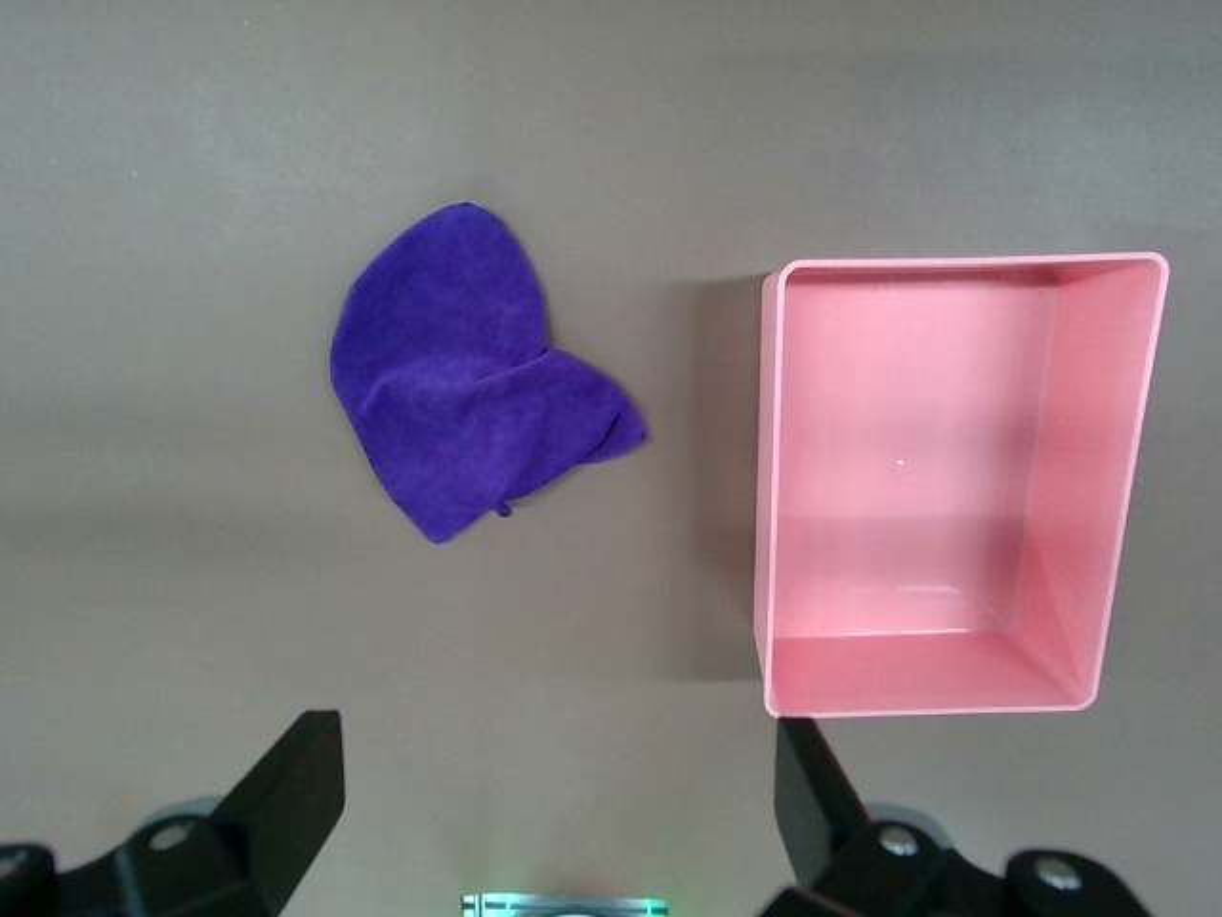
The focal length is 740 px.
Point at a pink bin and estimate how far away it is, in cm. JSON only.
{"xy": [951, 402], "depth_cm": 57.2}
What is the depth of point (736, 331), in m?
0.560
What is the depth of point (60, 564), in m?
0.610
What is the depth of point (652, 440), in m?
0.584
